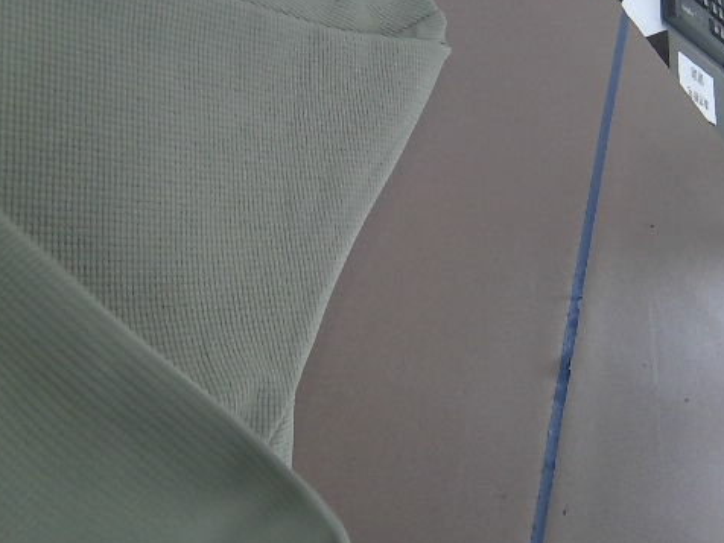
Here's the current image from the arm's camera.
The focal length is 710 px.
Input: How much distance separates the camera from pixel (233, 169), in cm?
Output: 26.1 cm
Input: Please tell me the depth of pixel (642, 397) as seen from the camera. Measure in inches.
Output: 18.2 in
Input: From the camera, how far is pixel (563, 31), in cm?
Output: 44.2 cm
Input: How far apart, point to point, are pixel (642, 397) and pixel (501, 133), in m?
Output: 0.203 m
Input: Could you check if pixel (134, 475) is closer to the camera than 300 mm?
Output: Yes
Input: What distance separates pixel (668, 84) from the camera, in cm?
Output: 54.2 cm
